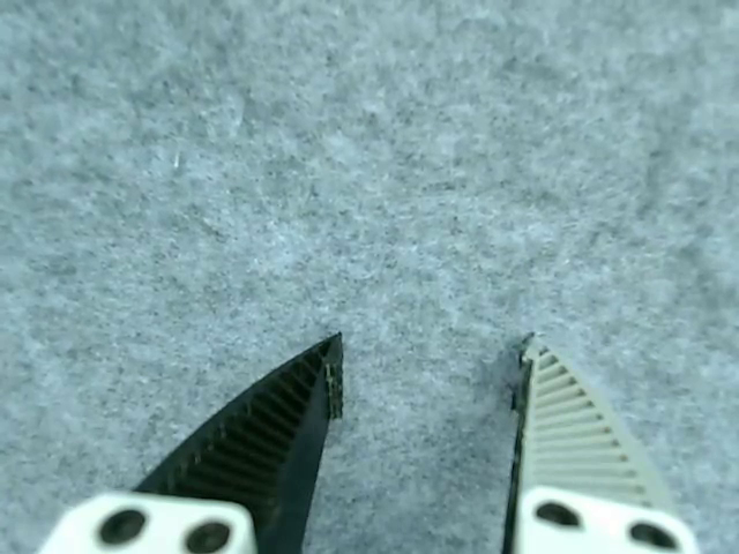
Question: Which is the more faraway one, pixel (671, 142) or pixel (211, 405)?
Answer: Pixel (211, 405) is further away.

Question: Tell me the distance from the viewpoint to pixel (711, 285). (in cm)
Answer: I'd estimate 12.1 centimetres.

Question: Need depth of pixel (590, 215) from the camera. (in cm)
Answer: Depth: 11.5 centimetres.

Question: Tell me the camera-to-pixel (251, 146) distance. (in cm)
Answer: Approximately 11.1 centimetres.

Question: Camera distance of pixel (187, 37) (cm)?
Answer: About 10.4 centimetres.

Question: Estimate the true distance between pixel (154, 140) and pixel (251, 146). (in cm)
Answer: Approximately 2.1 centimetres.

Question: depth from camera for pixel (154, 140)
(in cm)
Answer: I'd say 11.1 centimetres.

